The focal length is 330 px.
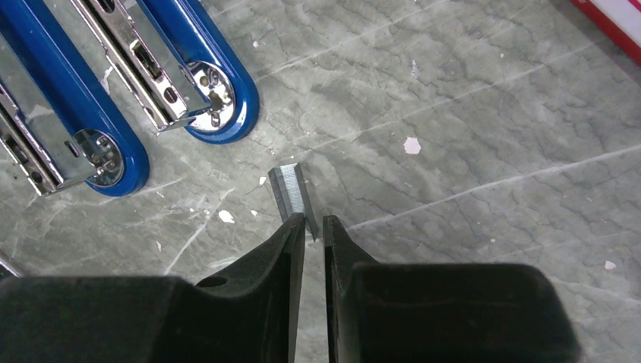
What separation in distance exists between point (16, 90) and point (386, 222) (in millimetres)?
161

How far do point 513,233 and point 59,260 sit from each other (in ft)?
0.81

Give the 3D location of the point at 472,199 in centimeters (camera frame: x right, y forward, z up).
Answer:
(6.4, 13.7, -0.7)

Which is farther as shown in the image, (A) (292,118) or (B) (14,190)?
(B) (14,190)

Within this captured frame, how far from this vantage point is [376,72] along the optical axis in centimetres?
12.8

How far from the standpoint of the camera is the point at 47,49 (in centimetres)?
14.4

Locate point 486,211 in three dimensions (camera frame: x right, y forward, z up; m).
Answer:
(0.070, 0.138, -0.013)

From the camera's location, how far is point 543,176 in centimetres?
12.9

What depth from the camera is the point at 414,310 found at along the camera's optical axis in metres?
0.03

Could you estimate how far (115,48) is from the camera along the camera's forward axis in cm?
11.6

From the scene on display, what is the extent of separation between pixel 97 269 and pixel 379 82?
0.625 feet

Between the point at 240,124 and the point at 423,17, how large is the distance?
0.08 meters

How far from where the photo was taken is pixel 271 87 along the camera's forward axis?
0.452 ft

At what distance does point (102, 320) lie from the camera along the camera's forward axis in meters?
0.03

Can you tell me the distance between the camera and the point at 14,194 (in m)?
0.19

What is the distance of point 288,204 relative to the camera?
0.15 meters

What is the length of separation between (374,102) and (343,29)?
1.19 inches

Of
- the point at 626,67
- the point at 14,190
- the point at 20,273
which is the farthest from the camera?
the point at 20,273

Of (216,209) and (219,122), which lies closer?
(219,122)

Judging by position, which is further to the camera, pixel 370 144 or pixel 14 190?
pixel 14 190

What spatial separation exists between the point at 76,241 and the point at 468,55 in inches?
8.75

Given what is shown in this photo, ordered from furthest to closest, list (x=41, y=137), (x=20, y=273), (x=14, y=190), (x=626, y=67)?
1. (x=20, y=273)
2. (x=14, y=190)
3. (x=41, y=137)
4. (x=626, y=67)

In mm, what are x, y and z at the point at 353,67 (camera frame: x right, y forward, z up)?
(13, 129, 45)
